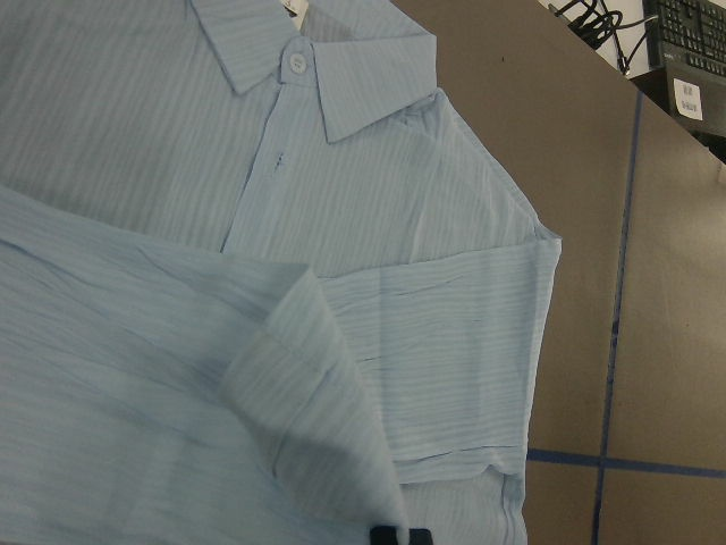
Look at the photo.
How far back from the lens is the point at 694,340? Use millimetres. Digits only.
619
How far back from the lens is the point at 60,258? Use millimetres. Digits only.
252
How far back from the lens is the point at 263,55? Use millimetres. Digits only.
323
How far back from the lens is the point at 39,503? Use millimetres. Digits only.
240
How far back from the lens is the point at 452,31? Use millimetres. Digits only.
417
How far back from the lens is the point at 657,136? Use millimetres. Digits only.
597
